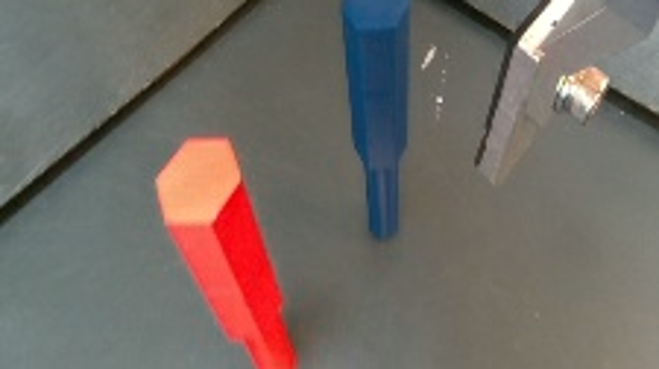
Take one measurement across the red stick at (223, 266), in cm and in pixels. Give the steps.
Physical size ≈ 2.0 cm
Opposite edges: (195, 276), (264, 253)
Apparent size = √((264 - 195)² + (276 - 253)²) = 73 px
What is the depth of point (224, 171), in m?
0.119
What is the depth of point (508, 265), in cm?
21.2
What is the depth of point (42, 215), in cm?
23.8
